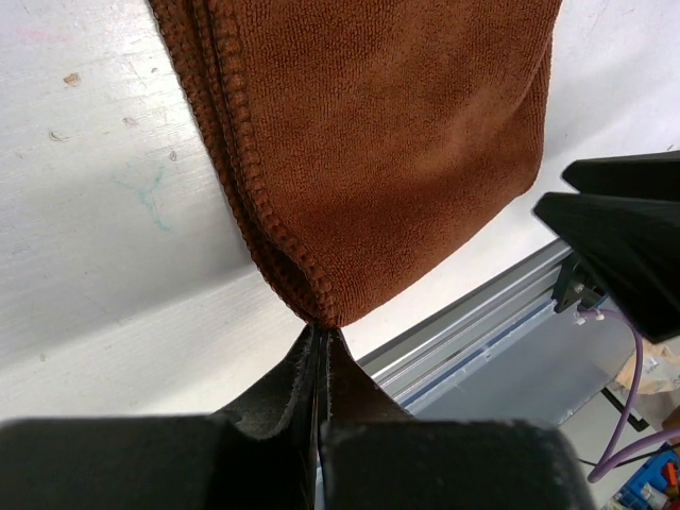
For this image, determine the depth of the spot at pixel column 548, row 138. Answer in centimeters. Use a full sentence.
The distance between the camera and the spot at pixel column 548, row 138 comes out to 24.0 cm.
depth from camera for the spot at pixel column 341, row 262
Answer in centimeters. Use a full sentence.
Judging by eye, the spot at pixel column 341, row 262 is 14.5 cm from the camera.
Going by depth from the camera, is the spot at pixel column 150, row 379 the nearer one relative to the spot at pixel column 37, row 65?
no
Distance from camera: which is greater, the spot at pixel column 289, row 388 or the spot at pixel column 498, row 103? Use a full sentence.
Between the spot at pixel column 498, row 103 and the spot at pixel column 289, row 388, the one that lies farther from the camera is the spot at pixel column 498, row 103.
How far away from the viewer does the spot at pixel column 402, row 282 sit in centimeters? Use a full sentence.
Looking through the camera, the spot at pixel column 402, row 282 is about 15.7 cm away.
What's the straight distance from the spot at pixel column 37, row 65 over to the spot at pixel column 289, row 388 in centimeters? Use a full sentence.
As the crow flies, the spot at pixel column 37, row 65 to the spot at pixel column 289, row 388 is 9.7 cm.
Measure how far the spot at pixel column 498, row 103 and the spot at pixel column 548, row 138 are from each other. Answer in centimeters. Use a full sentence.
A string stretched from the spot at pixel column 498, row 103 to the spot at pixel column 548, row 138 would measure 8.1 cm.
